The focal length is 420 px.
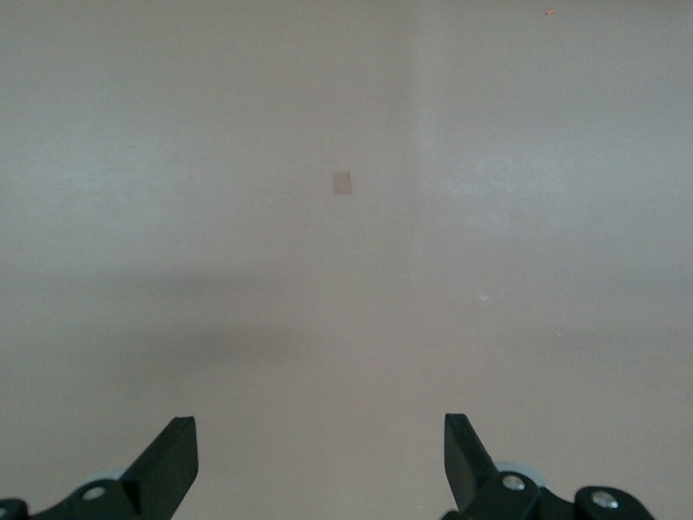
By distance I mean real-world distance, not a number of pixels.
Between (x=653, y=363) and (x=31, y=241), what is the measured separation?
87.4 centimetres

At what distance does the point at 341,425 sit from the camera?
1.942ft

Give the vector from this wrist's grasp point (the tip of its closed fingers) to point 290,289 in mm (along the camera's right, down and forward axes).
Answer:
(-70, -28, 408)

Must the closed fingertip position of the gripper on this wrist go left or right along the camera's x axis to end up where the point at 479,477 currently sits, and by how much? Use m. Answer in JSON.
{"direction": "right", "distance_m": 0.046}

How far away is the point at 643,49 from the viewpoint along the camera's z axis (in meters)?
0.541

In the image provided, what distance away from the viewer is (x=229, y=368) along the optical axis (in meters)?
0.583

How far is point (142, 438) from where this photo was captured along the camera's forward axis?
0.594 meters

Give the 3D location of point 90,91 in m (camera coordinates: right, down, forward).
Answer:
(-0.340, -0.227, 0.545)

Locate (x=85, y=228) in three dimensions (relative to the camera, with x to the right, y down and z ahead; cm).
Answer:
(-35.8, -5.0, 56.3)

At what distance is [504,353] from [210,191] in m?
0.458

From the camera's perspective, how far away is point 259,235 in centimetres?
56.5

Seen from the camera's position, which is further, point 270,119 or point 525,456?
point 525,456

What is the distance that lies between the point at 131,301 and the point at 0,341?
19.4cm

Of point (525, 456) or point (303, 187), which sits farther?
point (525, 456)

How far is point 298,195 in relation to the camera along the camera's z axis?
56.0 centimetres

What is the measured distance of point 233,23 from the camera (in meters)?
0.536

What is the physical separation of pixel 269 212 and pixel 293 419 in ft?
0.955

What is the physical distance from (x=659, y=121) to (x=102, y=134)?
2.421 feet

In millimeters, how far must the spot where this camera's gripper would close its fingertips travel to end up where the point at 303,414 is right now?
455

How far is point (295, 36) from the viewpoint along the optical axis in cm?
53.8

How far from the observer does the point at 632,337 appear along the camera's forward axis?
0.579 m

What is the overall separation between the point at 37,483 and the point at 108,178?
45.1 centimetres

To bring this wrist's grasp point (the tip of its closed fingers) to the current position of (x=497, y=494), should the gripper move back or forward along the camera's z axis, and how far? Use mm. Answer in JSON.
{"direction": "back", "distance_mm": 65}

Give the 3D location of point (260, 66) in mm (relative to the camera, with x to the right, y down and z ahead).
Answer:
(-116, -257, 542)
